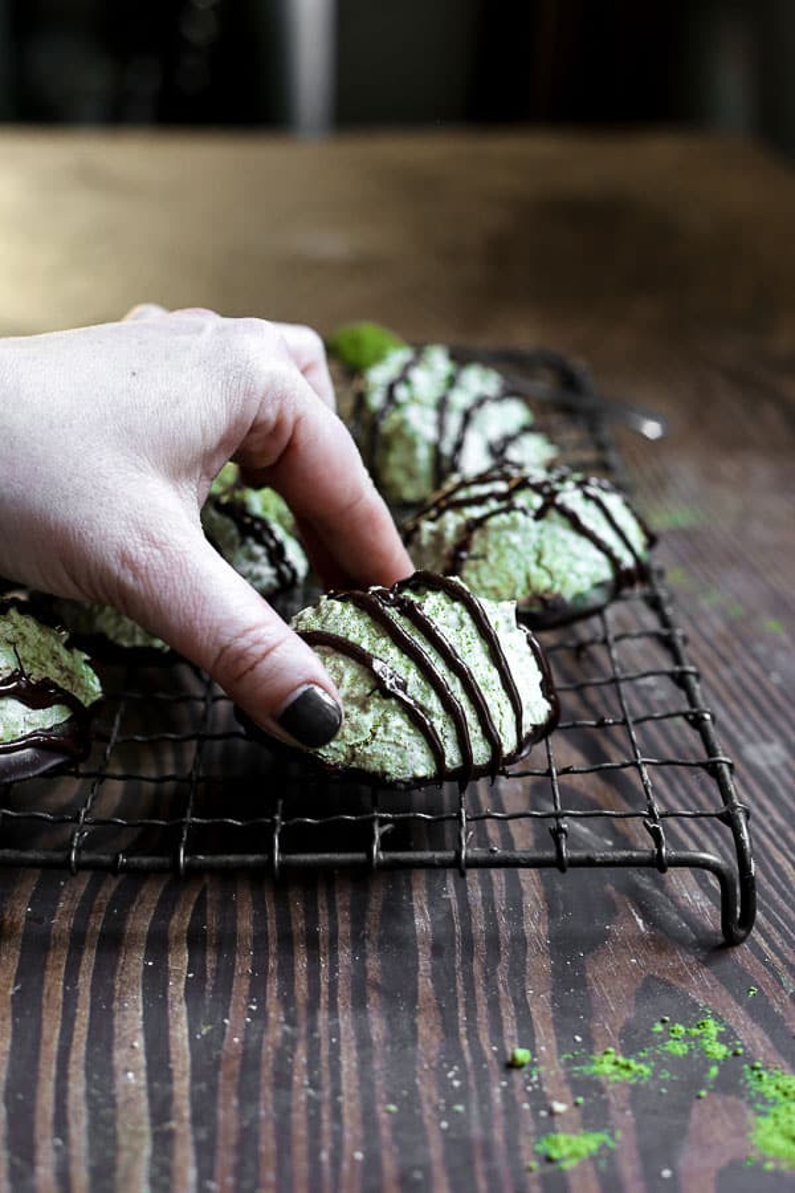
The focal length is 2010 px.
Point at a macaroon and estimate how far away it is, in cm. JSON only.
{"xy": [429, 681], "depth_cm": 42.6}
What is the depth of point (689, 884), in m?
0.433
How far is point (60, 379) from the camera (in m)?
0.418
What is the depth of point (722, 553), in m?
0.594
